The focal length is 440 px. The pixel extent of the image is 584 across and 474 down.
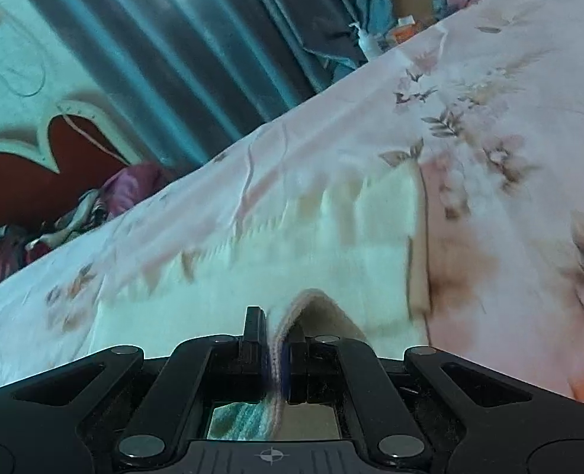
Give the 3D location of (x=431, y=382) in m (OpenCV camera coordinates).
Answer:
(0.027, 0.028, 0.079)

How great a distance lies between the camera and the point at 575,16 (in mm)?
393

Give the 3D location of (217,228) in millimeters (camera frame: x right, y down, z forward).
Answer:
(-91, -10, 533)

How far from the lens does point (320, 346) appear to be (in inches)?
4.02

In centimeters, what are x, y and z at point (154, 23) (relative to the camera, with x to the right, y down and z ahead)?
(-51.7, -80.6, 148.0)

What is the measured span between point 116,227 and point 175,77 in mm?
1078

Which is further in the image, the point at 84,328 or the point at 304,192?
the point at 84,328

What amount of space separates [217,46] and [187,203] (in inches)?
46.23

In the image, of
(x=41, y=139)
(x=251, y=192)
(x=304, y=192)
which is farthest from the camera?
(x=41, y=139)

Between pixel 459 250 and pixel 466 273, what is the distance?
24 millimetres

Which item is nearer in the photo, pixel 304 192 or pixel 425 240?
pixel 425 240

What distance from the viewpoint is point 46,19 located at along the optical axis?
139.9 cm

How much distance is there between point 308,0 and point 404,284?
4.727 ft

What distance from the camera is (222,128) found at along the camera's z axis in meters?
1.764

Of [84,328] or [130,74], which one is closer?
[84,328]

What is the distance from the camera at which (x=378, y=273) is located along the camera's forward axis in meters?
0.337

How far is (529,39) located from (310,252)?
1.163ft

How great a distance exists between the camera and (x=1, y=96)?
5.567ft

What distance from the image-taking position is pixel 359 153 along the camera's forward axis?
474mm

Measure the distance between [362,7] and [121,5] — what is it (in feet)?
2.983

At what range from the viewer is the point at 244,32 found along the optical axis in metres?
1.490

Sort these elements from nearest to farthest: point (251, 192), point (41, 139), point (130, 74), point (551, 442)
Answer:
1. point (551, 442)
2. point (251, 192)
3. point (130, 74)
4. point (41, 139)

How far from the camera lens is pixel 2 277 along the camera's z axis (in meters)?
1.739
